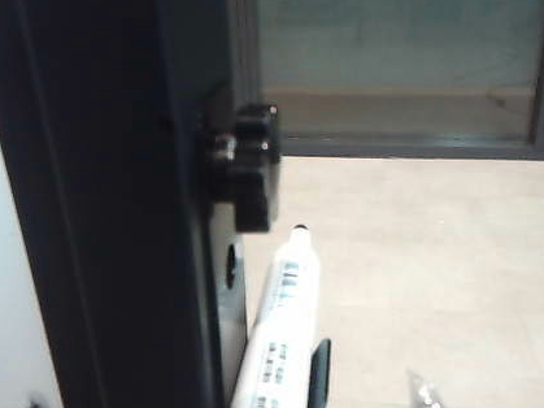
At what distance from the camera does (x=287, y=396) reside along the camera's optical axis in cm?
11.7

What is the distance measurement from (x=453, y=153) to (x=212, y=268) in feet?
7.034

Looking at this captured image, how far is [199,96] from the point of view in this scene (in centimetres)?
9.2

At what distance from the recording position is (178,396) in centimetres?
11.1

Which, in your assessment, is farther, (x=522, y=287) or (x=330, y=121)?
(x=330, y=121)

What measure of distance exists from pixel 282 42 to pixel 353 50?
25.0cm

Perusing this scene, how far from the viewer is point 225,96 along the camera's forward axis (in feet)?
0.358

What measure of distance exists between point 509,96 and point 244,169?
214.8 centimetres

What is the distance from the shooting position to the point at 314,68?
2065mm

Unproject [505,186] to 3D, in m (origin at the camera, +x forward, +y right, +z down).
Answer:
(1.997, 0.796, -0.060)

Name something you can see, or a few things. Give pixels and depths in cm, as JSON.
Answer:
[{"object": "black knob", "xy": [246, 164], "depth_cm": 9.7}, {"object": "small black holder", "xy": [317, 389], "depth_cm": 12.6}, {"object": "pen", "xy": [278, 354], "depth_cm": 12.7}]

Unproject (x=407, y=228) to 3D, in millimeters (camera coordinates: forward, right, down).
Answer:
(1777, 408, 72)

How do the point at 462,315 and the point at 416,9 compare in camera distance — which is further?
the point at 416,9

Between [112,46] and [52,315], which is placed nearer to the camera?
[112,46]

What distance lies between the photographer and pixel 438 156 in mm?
2147

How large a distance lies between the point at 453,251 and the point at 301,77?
0.828 metres

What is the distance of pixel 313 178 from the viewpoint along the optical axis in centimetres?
208.0

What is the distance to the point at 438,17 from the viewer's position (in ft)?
6.395
